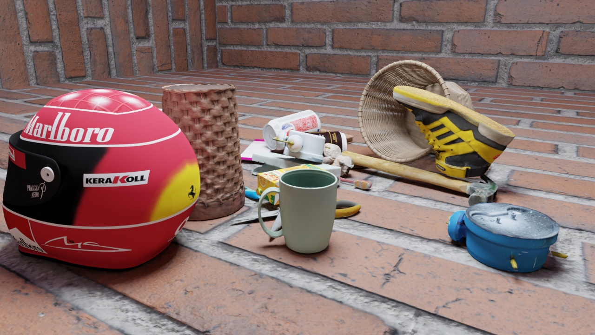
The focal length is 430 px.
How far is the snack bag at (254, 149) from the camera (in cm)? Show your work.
Edges: (240, 155), (266, 144)
True span parallel to the image plane: about 7.1 cm
Span in the image = sqrt((266 - 240)^2 + (155 - 144)^2) = 28 px
Distance from the camera = focal length * true span / span in the image = 430 * 7.1 / 28 = 109.0 cm
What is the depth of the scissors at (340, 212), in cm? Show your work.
Edges: (234, 224), (354, 202)
True span parallel to the image plane: about 21.0 cm
Span in the image = sqrt((354 - 234)^2 + (224 - 202)^2) = 122 px
Distance from the camera = focal length * true span / span in the image = 430 * 21.0 / 122 = 74.0 cm
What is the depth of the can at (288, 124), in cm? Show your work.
Edges: (264, 141), (316, 114)
True span parallel to the image plane: about 14.7 cm
Span in the image = sqrt((316 - 264)^2 + (141 - 114)^2) = 59 px
Distance from the camera = focal length * true span / span in the image = 430 * 14.7 / 59 = 107.1 cm
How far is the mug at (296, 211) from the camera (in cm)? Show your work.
Edges: (301, 168), (301, 253)
True span parallel to the image plane: about 12.1 cm
Span in the image = 253 - 168 = 85 px
Distance from the camera = focal length * true span / span in the image = 430 * 12.1 / 85 = 61.2 cm
